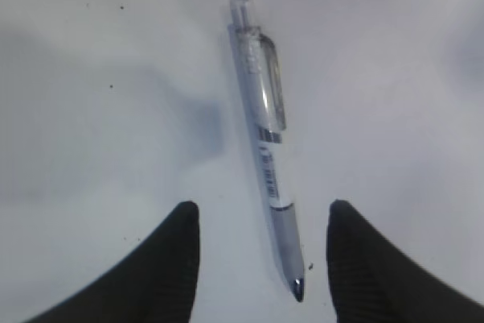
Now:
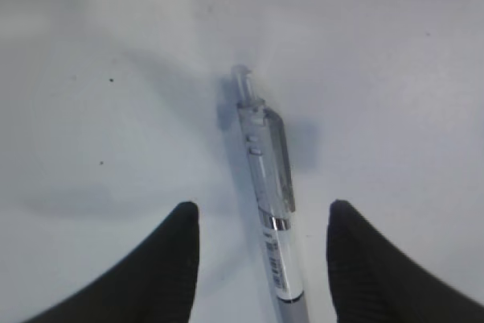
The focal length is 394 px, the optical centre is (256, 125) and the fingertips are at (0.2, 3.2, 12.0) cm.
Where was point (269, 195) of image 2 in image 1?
[264, 110]
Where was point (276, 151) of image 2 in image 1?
[270, 73]
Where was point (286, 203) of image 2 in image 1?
[279, 123]
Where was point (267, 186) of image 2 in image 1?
[262, 102]
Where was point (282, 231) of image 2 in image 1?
[276, 144]
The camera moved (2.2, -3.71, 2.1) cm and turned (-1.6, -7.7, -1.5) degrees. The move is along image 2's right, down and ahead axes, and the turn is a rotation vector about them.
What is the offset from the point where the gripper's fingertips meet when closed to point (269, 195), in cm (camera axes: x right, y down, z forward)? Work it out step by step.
Match in image 1: (264, 110)
Lens distortion: small
With the camera's turn undone = (264, 110) rotated by (1.6, 7.7, 1.5) degrees = (318, 100)
Parallax in y = 100 - 195 = -95 px
Pixels from centre = 100 - 125 = -25 px
Depth = (focal length * move down - pixels from centre * move ahead) / parallax = (394 * (-3.71) - (-25) * 2.1) / (-95) = (-1461.74 - (-52.5)) / (-95) = -1409.24 / (-95) = 14.8 cm
Right of the camera = (x - centre x) * depth / focal length = (269 - 256) * 14.8 / 394 = 0.5 cm
Down from the camera = (y - centre y) * depth / focal length = (195 - 125) * 14.8 / 394 = 2.6 cm
Offset = (right, down, depth) - fingertips = (0.5, 2.6, 14.8) - (0.2, 3.2, 12.0) = (0.3, -0.6, 2.8) cm
Would closing now pinch that exact spot? no
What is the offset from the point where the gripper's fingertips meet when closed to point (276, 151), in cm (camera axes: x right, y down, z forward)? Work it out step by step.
Match in image 1: (270, 73)
Lens distortion: small
With the camera's turn undone = (270, 73) rotated by (1.6, 7.7, 1.5) degrees = (325, 62)
Parallax in y = 62 - 151 = -89 px
Pixels from centre = 62 - 125 = -63 px
Depth = (focal length * move down - pixels from centre * move ahead) / parallax = (394 * (-3.71) - (-63) * 2.1) / (-89) = (-1461.74 - (-132.3)) / (-89) = -1329.44 / (-89) = 14.9 cm
Right of the camera = (x - centre x) * depth / focal length = (276 - 256) * 14.9 / 394 = 0.8 cm
Down from the camera = (y - centre y) * depth / focal length = (151 - 125) * 14.9 / 394 = 1.0 cm
Offset = (right, down, depth) - fingertips = (0.8, 1.0, 14.9) - (0.2, 3.2, 12.0) = (0.6, -2.2, 2.9) cm
Would closing now pinch that exact spot? no
